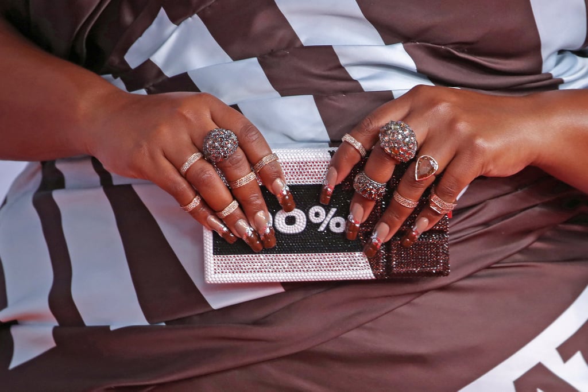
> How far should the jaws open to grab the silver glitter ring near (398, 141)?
33 mm
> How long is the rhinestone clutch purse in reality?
199 mm
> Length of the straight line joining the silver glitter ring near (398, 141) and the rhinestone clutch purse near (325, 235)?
106 mm
